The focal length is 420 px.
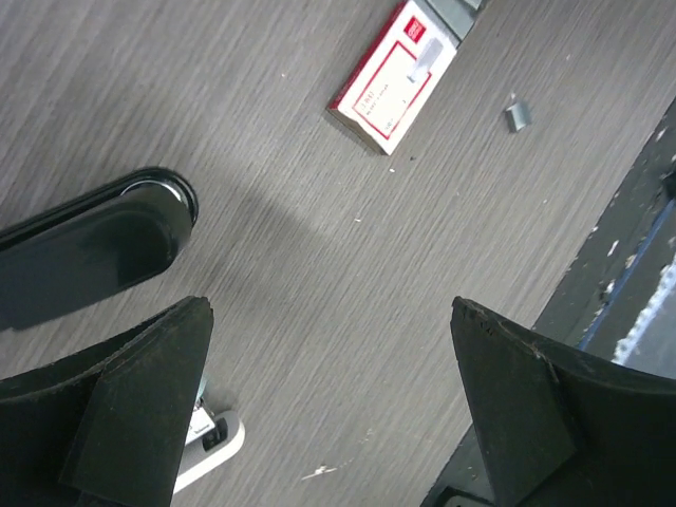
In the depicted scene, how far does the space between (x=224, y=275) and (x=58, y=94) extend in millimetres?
106

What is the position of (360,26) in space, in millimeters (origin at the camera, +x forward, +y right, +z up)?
(211, 11, 117)

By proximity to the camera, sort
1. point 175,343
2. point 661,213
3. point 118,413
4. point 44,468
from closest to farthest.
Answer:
point 44,468 < point 118,413 < point 175,343 < point 661,213

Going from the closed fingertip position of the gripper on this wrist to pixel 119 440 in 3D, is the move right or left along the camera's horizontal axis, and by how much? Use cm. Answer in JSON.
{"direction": "left", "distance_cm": 4.2}

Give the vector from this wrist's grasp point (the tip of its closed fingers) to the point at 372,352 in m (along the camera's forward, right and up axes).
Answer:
(0.115, 0.025, -0.043)

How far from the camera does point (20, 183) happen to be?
6.83 inches

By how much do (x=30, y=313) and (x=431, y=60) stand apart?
0.690 feet

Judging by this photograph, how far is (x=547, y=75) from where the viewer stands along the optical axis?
26.3cm

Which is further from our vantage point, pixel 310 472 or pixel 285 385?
pixel 310 472

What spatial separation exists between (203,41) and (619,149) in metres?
0.295

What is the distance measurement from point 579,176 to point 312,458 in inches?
10.59

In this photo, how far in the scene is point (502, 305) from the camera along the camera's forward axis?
0.297 metres

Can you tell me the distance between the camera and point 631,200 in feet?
1.057

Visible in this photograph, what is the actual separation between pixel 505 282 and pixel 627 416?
24.4 cm

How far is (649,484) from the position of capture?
6.1cm

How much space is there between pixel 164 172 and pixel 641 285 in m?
0.381

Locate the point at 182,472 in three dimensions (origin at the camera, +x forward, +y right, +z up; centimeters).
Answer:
(20.4, -7.8, -10.8)

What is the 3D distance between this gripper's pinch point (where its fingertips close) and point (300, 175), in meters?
0.093

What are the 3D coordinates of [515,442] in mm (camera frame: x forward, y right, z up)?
(98, 42, -45)

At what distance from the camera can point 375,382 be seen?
10.66 inches

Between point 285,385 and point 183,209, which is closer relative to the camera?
point 183,209

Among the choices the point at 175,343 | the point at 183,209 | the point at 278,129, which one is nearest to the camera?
the point at 175,343

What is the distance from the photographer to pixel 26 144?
0.562 feet

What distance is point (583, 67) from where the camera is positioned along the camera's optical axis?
0.894 feet

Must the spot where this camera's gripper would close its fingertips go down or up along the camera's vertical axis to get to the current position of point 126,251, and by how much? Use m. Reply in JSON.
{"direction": "up", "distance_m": 0.019}

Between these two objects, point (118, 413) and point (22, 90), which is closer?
point (118, 413)

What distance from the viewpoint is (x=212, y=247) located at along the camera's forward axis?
0.210 m
